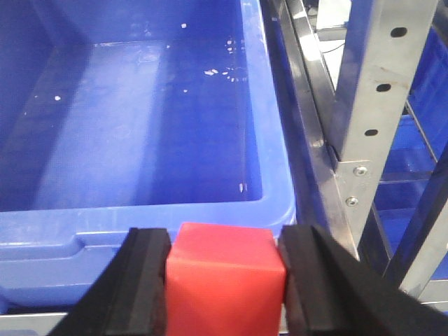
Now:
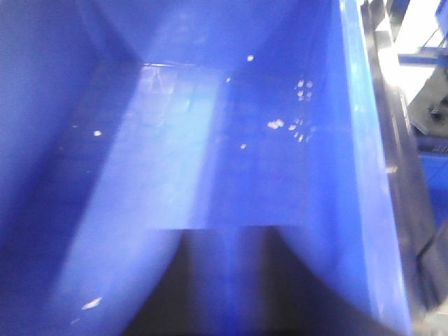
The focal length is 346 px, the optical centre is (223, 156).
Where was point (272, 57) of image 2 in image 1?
[202, 21]
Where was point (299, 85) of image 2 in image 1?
[228, 43]
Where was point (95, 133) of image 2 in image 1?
[55, 98]
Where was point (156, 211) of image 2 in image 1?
[114, 145]
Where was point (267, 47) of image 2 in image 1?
[195, 13]
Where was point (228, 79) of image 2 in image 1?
[168, 46]
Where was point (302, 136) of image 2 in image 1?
[233, 77]
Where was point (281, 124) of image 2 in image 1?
[216, 71]
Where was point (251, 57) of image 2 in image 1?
[184, 24]
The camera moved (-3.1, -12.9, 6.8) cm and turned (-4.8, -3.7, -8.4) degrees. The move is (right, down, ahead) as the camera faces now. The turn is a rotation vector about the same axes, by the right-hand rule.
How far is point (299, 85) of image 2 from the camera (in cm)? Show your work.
Same point in image 1: (228, 43)
Lens distortion: small
Without the rotation = (228, 43) rotated by (4.8, 3.7, 8.4) degrees = (270, 13)
Disparity in y = 13 - 85 = -72 px
Pixels from centre = 13 - 156 = -143 px
Depth = (focal length * move down - pixels from centre * move ahead) / disparity = (346 * (-12.9) - (-143) * 6.8) / (-72) = (-4463.4 - (-972.4)) / (-72) = -3491 / (-72) = 48.5 cm
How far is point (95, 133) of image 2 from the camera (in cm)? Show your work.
Same point in image 1: (55, 98)
Lens distortion: small
Without the rotation = (55, 98) rotated by (4.8, 3.7, 8.4) degrees = (91, 48)
Disparity in y = 48 - 133 = -85 px
Pixels from centre = 48 - 156 = -108 px
Depth = (focal length * move down - pixels from centre * move ahead) / disparity = (346 * (-12.9) - (-108) * 6.8) / (-85) = (-4463.4 - (-734.4)) / (-85) = -3729 / (-85) = 43.9 cm
